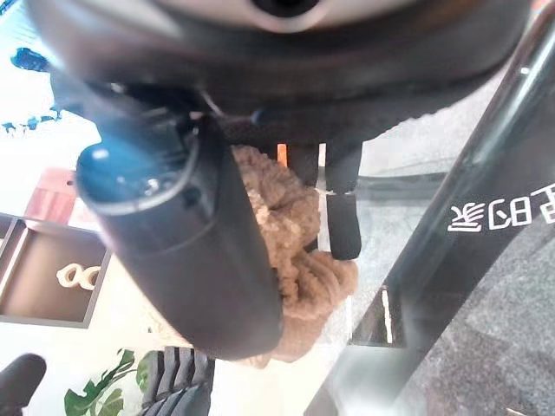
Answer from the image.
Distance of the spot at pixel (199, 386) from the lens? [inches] 8.5 in
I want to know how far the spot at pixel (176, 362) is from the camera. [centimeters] 23.1 cm
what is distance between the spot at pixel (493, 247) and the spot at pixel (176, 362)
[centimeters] 27.1 cm
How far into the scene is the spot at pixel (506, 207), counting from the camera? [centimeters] 18.0 cm
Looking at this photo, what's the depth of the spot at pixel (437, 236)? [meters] 0.227 m
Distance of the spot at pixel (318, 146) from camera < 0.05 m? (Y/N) N
